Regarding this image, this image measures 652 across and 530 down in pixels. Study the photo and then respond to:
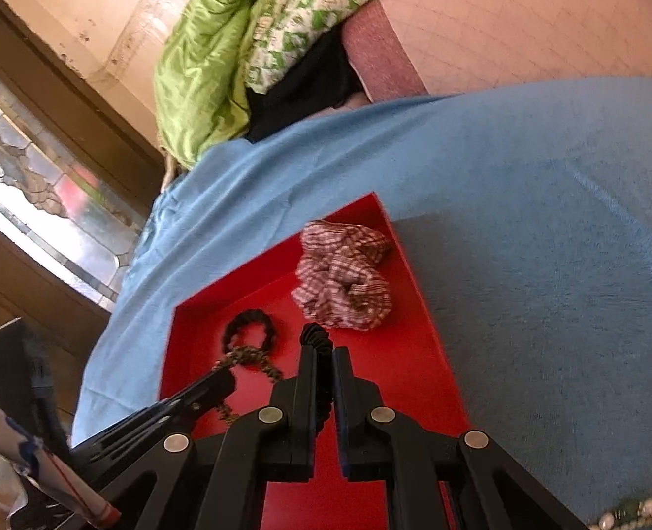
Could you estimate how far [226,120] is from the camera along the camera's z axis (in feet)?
1.715

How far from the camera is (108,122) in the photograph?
796mm

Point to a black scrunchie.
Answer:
(315,334)

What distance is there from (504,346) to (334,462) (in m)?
0.120

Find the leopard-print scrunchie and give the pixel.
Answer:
[251,359]

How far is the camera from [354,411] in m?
0.077

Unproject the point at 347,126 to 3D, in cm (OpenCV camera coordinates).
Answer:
(3.2, -19.9, 40.1)

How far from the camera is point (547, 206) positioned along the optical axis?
0.570 feet

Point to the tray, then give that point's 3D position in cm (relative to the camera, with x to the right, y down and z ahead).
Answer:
[428,370], at (6.0, 6.1, 16.0)

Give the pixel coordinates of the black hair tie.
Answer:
(249, 327)

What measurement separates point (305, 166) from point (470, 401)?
1.144ft

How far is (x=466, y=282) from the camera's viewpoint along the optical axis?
0.182 meters

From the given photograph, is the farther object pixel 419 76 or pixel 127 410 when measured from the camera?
pixel 419 76

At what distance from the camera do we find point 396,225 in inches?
9.74

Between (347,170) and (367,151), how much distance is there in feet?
0.114

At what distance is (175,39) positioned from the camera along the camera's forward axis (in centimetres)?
46.9

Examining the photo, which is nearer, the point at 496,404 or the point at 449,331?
the point at 496,404

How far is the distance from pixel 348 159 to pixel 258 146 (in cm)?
22.3

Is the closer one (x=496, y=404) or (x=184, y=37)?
(x=496, y=404)

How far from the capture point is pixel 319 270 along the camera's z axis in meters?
0.212

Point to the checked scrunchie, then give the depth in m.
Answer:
(344, 276), 0.194 m

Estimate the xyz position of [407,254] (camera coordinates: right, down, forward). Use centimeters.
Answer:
(6.2, -0.8, 22.3)

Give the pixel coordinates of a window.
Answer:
(29, 173)
